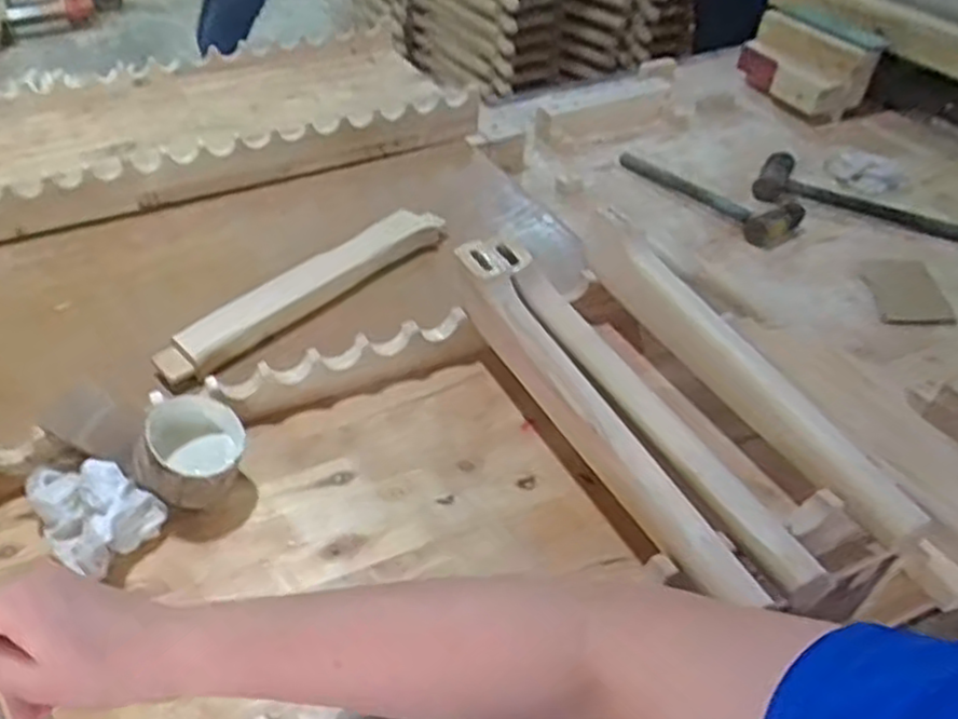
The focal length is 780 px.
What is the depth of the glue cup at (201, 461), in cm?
65.4
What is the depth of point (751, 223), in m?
1.27
